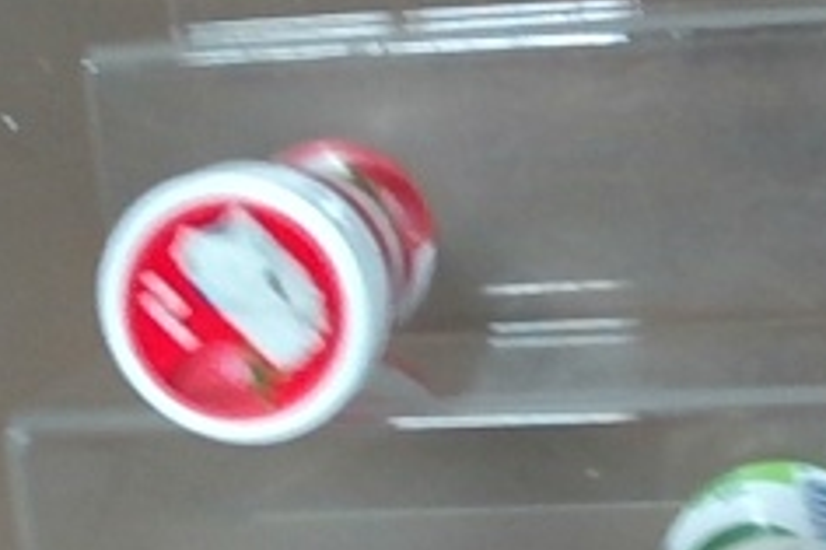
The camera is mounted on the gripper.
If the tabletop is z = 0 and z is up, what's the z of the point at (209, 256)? 17.0 cm
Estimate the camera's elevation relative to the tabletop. 42.7 cm
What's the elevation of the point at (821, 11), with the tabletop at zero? 0.0 cm
